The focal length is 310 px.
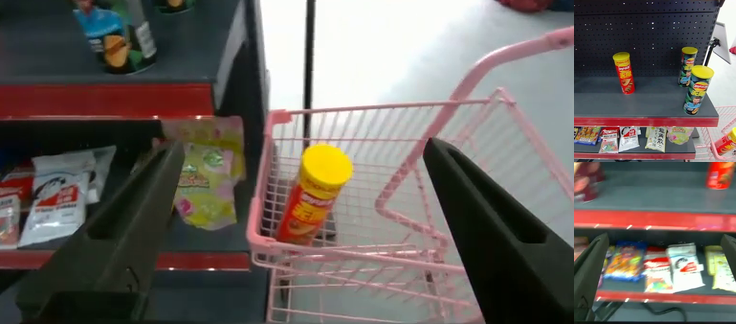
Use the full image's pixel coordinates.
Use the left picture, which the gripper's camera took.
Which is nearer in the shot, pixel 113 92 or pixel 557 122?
pixel 113 92

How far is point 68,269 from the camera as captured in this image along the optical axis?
0.214ft

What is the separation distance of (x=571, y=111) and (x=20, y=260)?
257.6 cm

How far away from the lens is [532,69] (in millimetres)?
2126

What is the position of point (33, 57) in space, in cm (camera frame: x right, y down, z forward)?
(-32.8, -13.6, 39.1)

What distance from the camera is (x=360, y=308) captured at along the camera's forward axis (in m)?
1.059

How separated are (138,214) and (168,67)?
1.038 feet

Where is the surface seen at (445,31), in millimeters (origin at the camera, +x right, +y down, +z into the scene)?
(1261, -1034, 2499)

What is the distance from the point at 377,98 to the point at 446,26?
1149 mm

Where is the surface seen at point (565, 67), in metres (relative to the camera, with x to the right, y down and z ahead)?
(1.873, -0.638, 2.141)

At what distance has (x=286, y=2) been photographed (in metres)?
2.604

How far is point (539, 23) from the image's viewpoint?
2.578m

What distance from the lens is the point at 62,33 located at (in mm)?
448

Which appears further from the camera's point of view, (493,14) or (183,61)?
(493,14)

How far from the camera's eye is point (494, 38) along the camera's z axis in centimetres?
245.8

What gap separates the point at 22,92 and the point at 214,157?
0.304m

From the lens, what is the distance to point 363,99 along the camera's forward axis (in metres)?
1.937

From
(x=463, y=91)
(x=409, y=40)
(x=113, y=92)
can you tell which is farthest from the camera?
(x=409, y=40)

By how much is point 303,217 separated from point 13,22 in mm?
551

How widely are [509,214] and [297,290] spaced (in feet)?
3.510

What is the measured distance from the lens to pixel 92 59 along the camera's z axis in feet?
1.247

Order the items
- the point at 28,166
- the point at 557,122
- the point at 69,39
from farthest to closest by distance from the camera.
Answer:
1. the point at 557,122
2. the point at 28,166
3. the point at 69,39
